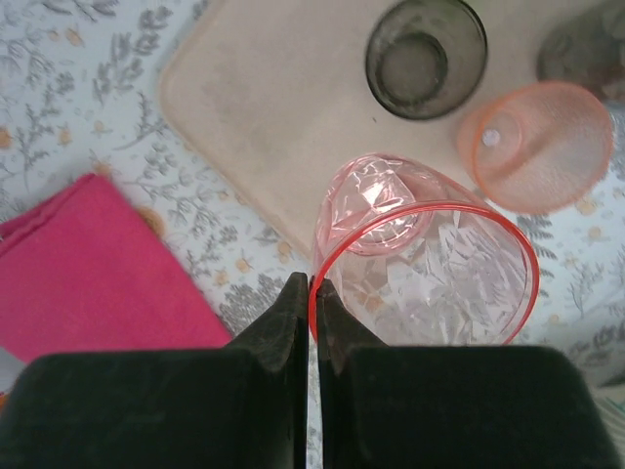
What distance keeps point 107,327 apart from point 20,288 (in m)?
0.09

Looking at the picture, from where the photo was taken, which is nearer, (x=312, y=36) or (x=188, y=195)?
(x=312, y=36)

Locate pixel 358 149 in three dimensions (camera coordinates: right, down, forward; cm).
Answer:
(4.3, -7.4, 33.0)

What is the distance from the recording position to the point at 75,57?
33.9cm

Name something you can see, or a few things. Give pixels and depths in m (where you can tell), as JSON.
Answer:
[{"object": "greyish glass", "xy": [586, 39]}, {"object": "pink glass", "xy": [425, 264]}, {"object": "tray", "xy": [273, 107], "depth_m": 0.328}]

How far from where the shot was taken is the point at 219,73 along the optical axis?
1.066 feet

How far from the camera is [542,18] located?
282mm

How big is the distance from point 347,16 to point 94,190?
268 mm

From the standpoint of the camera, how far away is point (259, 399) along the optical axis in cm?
4.0

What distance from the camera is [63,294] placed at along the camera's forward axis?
367 mm

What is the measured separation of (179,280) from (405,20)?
1.014 feet

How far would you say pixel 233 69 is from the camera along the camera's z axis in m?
0.32

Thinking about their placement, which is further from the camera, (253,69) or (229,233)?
(229,233)

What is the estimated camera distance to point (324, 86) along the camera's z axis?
0.32 meters

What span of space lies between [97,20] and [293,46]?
17.4 cm

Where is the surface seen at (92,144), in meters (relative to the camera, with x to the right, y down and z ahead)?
(-0.207, -0.087, 0.364)

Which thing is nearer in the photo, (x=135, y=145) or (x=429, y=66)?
(x=429, y=66)

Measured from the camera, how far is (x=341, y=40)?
1.000 feet
